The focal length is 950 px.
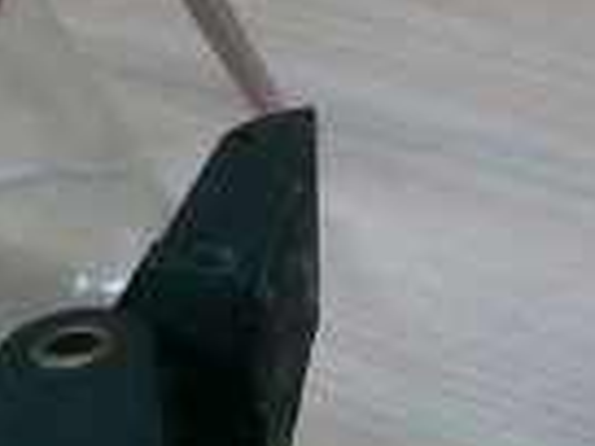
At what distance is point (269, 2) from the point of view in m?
0.26

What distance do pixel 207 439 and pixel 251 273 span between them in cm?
1.5

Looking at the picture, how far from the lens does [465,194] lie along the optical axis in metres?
0.20

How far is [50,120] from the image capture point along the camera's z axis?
0.17 metres

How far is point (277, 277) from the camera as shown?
0.08 m

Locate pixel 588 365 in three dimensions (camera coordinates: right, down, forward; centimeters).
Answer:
(5.2, 2.6, 16.9)

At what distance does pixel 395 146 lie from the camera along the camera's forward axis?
21.2cm

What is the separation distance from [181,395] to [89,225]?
0.388ft

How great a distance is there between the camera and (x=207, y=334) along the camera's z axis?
0.250 feet

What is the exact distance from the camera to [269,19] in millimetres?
250

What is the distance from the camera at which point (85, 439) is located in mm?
65

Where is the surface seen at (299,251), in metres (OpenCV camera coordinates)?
(0.001, 0.003, 0.091)

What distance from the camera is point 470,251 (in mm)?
190

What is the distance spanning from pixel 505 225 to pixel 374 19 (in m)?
0.07

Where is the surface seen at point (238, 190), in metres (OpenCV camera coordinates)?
(-0.005, -0.003, 0.087)
